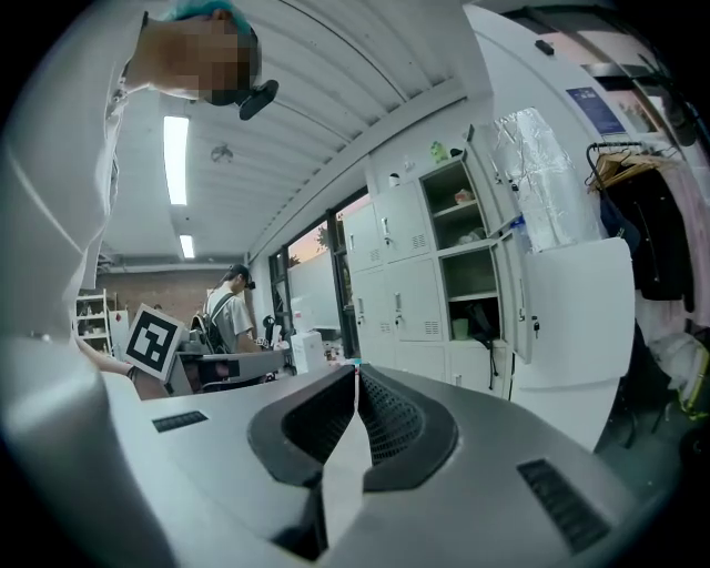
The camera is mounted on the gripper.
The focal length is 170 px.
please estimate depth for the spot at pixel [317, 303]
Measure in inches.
~108.2 inches.
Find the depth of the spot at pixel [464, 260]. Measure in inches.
~39.5 inches.
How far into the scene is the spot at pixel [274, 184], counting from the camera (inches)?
~79.4 inches.
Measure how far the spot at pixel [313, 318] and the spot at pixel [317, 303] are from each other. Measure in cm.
~68.7 centimeters.
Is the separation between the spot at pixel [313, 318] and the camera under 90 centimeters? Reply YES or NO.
NO.
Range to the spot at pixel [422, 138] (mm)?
~1132 millimeters.
